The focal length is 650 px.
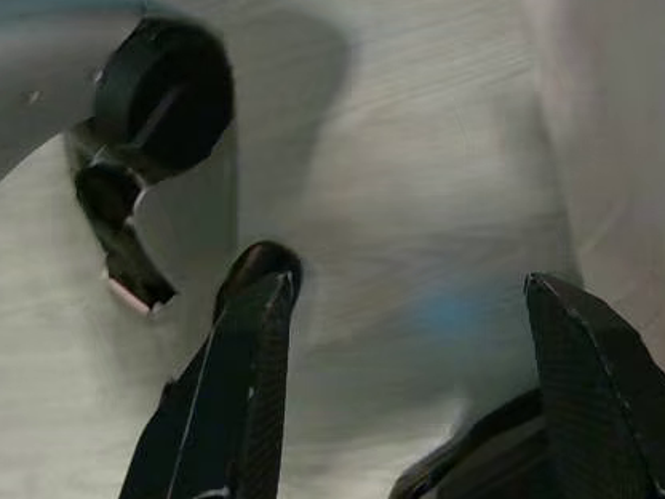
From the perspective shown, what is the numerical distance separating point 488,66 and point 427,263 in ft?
0.55

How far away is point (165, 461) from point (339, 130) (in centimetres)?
51.8

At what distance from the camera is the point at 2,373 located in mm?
694

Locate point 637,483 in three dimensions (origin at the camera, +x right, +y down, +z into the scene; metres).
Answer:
(0.034, 0.026, 0.072)

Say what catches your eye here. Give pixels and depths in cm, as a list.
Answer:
- pale wood-look floor (370, 43): 56.6 cm

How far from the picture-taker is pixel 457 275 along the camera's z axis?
0.52 meters

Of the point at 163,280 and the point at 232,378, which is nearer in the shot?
the point at 232,378

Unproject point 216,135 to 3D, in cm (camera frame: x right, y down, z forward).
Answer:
(-6.1, -6.0, 34.4)

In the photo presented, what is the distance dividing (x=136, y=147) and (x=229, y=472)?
0.849ft

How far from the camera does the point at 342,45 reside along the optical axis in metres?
0.58

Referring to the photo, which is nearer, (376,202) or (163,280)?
(163,280)

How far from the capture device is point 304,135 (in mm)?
588

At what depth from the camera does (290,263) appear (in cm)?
58.4

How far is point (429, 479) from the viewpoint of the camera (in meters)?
0.52

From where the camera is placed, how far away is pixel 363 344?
55.8 centimetres

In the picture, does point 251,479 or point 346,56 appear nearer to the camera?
point 251,479

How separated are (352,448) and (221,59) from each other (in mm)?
357

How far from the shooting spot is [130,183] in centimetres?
35.2
